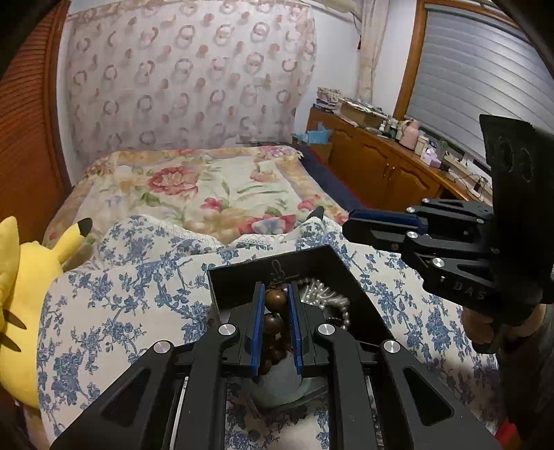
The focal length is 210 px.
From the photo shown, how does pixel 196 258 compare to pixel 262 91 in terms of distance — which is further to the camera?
pixel 262 91

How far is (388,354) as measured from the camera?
0.061 metres

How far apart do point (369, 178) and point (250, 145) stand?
1189mm

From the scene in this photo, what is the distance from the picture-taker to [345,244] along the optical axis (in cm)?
30.9

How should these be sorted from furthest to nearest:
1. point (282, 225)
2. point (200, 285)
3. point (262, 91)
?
1. point (262, 91)
2. point (282, 225)
3. point (200, 285)

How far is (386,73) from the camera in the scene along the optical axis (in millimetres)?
1383

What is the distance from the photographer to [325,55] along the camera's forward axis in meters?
1.528

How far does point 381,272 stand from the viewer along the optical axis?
0.279 m

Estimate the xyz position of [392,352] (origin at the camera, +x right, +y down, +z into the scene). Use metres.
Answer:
(0.042, 0.043, 0.061)

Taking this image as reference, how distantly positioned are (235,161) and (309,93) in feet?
4.573

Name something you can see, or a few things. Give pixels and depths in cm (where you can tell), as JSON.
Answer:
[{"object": "black open box", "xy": [242, 277], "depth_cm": 19.1}, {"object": "brown wooden bead bracelet", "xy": [276, 299]}, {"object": "white pearl string", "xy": [325, 294]}, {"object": "cluttered wooden cabinet", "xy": [381, 163], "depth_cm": 135.5}, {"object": "flowered quilt", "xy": [215, 187], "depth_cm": 89.4}]

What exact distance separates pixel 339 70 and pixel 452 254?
2425mm

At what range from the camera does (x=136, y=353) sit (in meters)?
0.149

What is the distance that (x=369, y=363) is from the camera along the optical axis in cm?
6.3

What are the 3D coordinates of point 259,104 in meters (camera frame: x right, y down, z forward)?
(-0.164, -1.225, 1.708)

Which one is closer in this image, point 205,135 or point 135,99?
point 135,99

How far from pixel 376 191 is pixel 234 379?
1.580m

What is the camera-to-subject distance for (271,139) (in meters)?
2.006
